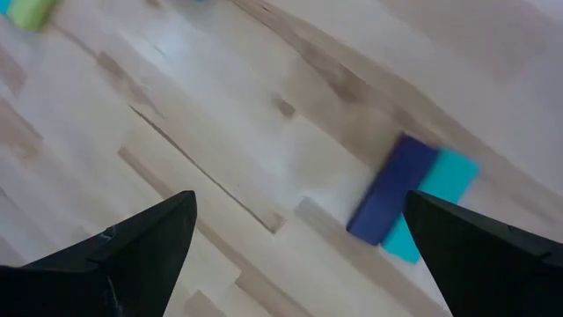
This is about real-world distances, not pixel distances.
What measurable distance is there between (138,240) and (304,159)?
0.154 metres

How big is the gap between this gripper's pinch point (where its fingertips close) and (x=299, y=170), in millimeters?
105

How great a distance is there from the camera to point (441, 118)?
0.184 m

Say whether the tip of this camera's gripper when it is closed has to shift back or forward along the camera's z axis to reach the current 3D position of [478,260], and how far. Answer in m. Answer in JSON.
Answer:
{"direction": "back", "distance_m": 0.035}

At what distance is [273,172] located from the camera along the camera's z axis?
0.220 meters

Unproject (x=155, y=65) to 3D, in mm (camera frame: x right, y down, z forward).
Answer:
(-105, -77, 238)

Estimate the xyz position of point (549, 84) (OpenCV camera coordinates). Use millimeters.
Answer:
(158, -43, 166)

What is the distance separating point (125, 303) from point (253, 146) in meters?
0.163

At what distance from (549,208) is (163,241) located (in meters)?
0.218

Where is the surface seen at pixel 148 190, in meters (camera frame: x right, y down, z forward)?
(-0.118, 0.030, 0.254)

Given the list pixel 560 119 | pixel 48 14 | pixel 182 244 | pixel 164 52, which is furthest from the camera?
pixel 48 14

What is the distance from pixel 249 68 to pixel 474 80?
5.95 inches

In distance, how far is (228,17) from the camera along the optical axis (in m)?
0.216

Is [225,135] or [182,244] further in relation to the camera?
[225,135]

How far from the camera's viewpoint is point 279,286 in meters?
0.228

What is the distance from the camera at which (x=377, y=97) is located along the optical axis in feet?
0.633

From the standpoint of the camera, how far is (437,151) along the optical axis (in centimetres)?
17.6

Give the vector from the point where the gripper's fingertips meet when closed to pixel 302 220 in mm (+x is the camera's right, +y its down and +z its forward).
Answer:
(6, 30, 108)

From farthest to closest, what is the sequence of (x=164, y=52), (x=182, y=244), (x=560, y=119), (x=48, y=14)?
(x=48, y=14) → (x=164, y=52) → (x=560, y=119) → (x=182, y=244)

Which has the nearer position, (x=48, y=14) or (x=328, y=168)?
(x=328, y=168)

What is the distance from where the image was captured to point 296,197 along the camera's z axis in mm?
217

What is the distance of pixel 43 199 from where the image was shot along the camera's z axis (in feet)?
0.956

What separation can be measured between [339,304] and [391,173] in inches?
4.30

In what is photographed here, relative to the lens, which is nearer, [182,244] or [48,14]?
[182,244]

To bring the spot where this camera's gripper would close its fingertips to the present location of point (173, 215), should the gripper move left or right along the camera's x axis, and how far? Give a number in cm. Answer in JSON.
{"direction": "left", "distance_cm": 4.3}

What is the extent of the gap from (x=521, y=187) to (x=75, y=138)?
36.1cm

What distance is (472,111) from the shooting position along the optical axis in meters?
0.178
